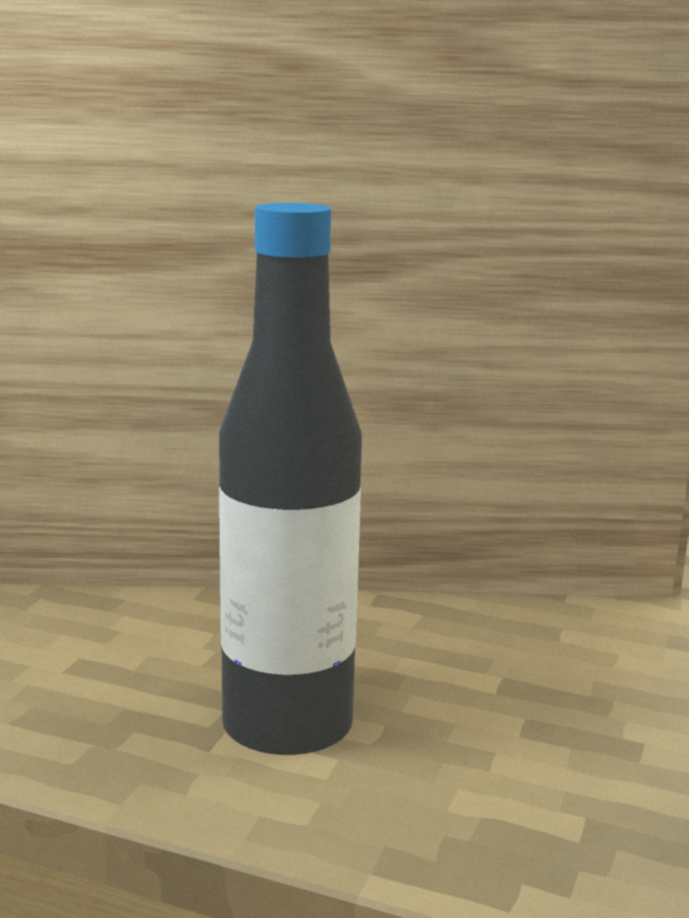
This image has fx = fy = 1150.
Looking through the camera, point x=105, y=218 is about 583 millimetres away.
Relative to the camera, point x=409, y=313 sits at a depth of 601 millimetres.
The range from the camera to point x=662, y=791 is 483 millimetres.
The range from the camera to the bottle located at x=289, y=505 is 461 millimetres.
The Euclidean distance from point x=263, y=723 to the bottle located at x=289, y=505 measures 103 millimetres.
Measured from the camera, point x=114, y=64 is 559 millimetres away.
Seen from the camera, point x=263, y=723 lies at a depth of 497 millimetres.
